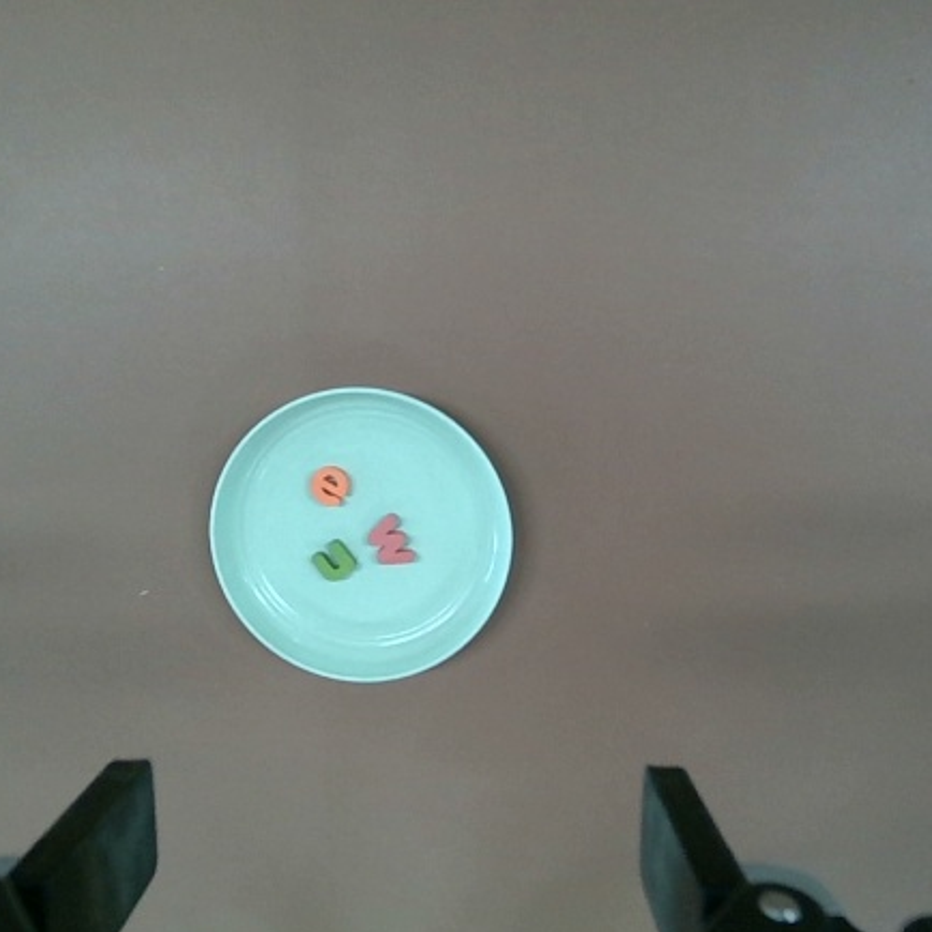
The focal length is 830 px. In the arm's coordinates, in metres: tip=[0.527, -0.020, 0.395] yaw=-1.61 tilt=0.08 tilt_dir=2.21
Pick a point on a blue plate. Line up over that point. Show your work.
Blue plate: pixel (381, 623)
Where the gripper would land: (475, 476)
Offset right in the picture ≈ -0.067 m
Offset up in the picture ≈ -0.106 m
Picture right, in the arm's axes = (cos(yaw), sin(yaw)) = (cos(-1.61), sin(-1.61)) = (-0.039, -0.999)
Picture up, in the arm's axes = (-sin(yaw), cos(yaw)) = (0.999, -0.039)
Move = offset right * picture right + offset up * picture up = -0.067 * (-0.039, -0.999) + (-0.106) * (0.999, -0.039) = (-0.103, 0.071) m
New position = tip + move = (0.527, -0.020) + (-0.103, 0.071) = (0.424, 0.051) m
Length of the move = sqrt((-0.103)^2 + 0.071^2) = 0.125 m
Already lined up (within 0.02 m)? 0.125 >= 0.02, so no
